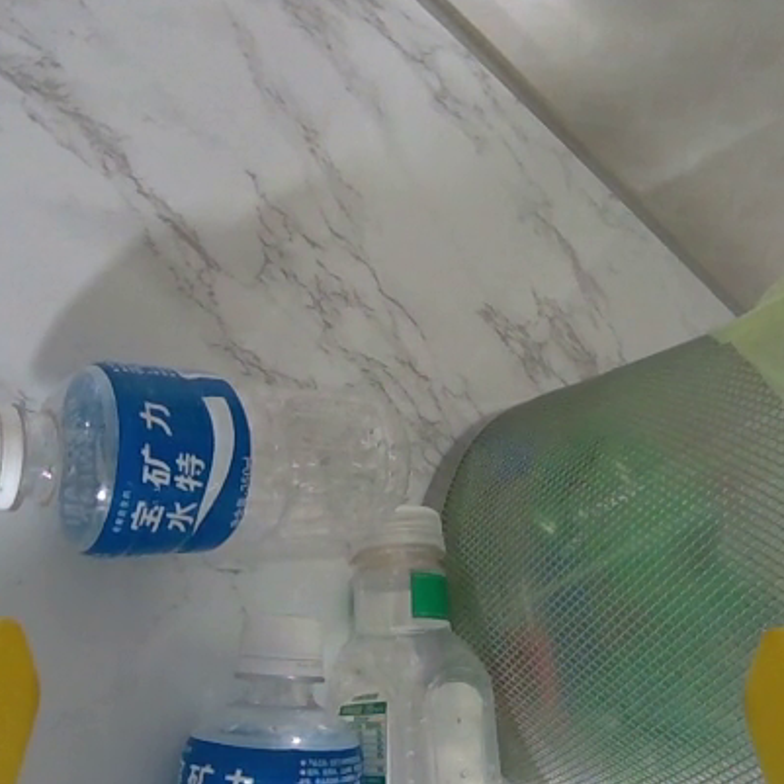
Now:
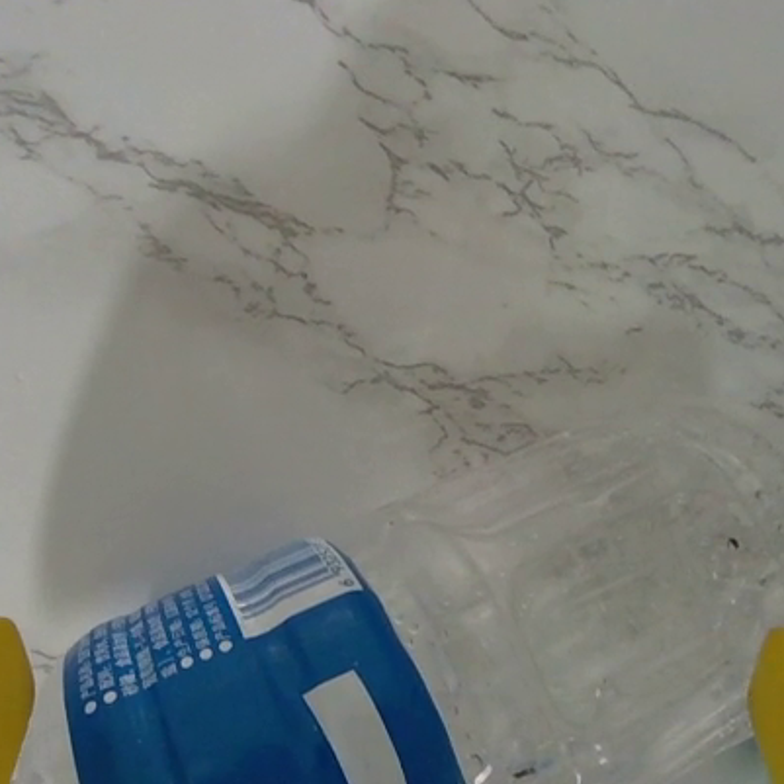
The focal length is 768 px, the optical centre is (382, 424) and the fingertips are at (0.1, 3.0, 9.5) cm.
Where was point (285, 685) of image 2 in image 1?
[197, 392]
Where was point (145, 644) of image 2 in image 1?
[136, 366]
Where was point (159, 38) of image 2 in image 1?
[182, 157]
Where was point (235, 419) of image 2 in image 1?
[156, 333]
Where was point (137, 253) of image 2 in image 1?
[138, 239]
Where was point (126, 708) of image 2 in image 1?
[131, 375]
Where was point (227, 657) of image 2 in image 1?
[175, 379]
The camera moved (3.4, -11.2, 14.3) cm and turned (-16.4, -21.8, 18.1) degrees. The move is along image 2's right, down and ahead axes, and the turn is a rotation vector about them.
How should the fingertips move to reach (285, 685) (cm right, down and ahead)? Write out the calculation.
In image 1: (197, 392)
Lens distortion: small
Corrected for the turn = (197, 392) rotated by (16.4, 21.8, -18.1) degrees = (452, 182)
Shift in y = 182 - 685 = -503 px
Pixels from centre = 182 - 424 = -242 px
Depth = (focal length * move down - pixels from centre * move ahead) / shift = (768 * (-11.2) - (-242) * 14.3) / (-503) = (-8601.6 - (-3460.6)) / (-503) = -5141 / (-503) = 10.2 cm
Right of the camera = (x - centre x) * depth / focal length = (285 - 382) * 10.2 / 768 = -1.3 cm
Down from the camera = (y - centre y) * depth / focal length = (685 - 424) * 10.2 / 768 = 3.5 cm
From the fingertips = (right, down, depth) - fingertips = (-1.3, 3.5, 10.2) - (0.1, 3.0, 9.5) = (-1.4, 0.5, 0.7) cm
Would closing now pinch that exact spot? yes
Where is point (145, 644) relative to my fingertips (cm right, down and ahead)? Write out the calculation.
In image 1: (136, 366)
Lens distortion: small
Corrected for the turn = (136, 366) rotated by (16.4, 21.8, -18.1) degrees = (388, 179)
Shift in y = 179 - 644 = -465 px
Pixels from centre = 179 - 424 = -245 px
Depth = (focal length * move down - pixels from centre * move ahead) / shift = (768 * (-11.2) - (-245) * 14.3) / (-465) = (-8601.6 - (-3503.5)) / (-465) = -5098.1 / (-465) = 11.0 cm
Right of the camera = (x - centre x) * depth / focal length = (145 - 382) * 11.0 / 768 = -3.4 cm
Down from the camera = (y - centre y) * depth / focal length = (644 - 424) * 11.0 / 768 = 3.2 cm
From the fingertips = (right, down, depth) - fingertips = (-3.4, 3.2, 11.0) - (0.1, 3.0, 9.5) = (-3.5, 0.2, 1.5) cm
Would closing now pinch that exact spot? maybe
